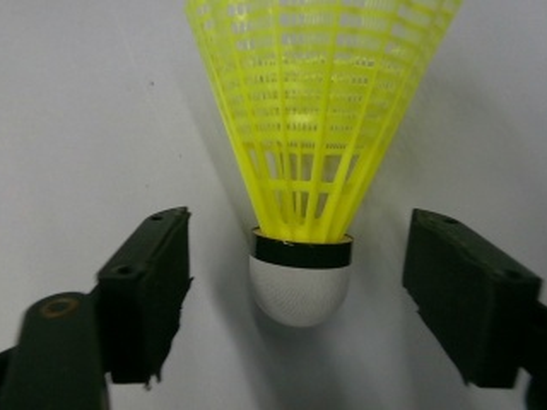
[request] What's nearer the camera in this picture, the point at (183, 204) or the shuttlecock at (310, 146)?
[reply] The shuttlecock at (310, 146).
